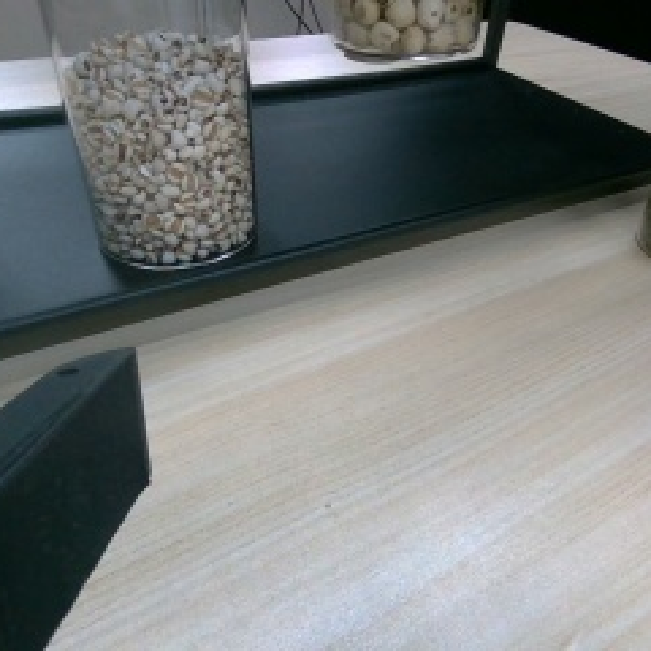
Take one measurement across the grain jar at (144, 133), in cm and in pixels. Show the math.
True span ≈ 6.2 cm
Edges: (74, 136), (250, 129)
Span in pixels = √((250 - 74)² + (136 - 129)²) = 176 px
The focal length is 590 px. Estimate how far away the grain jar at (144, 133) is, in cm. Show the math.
Depth = focal length × true span / span in pixels = 590 × 6.2 / 176 = 20.8 cm
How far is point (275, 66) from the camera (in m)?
0.520
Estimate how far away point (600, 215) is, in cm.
33.3
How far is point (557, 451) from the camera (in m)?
0.192
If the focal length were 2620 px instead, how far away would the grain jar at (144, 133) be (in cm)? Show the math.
Depth = focal length × true span / span in pixels = 2620 × 6.2 / 176 = 92.3 cm
